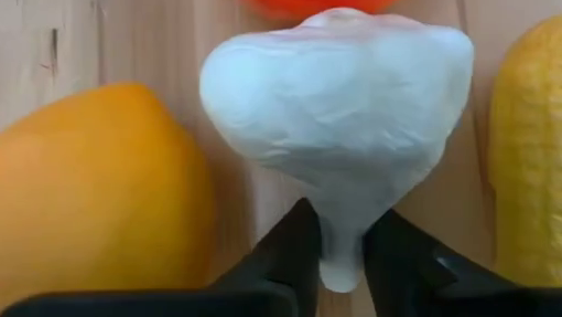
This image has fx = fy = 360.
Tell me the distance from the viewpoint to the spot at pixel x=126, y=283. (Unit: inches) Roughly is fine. Depth: 3 in.
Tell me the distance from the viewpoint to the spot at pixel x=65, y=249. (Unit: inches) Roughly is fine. Depth: 3 in.
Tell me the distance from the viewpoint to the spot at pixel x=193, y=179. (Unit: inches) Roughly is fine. Depth: 3 in.
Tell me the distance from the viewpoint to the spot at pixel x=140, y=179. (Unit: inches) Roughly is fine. Depth: 3 in.
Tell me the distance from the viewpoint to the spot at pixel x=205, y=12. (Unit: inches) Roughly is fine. Depth: 5 in.
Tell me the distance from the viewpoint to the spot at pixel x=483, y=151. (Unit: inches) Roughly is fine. Depth: 4 in.
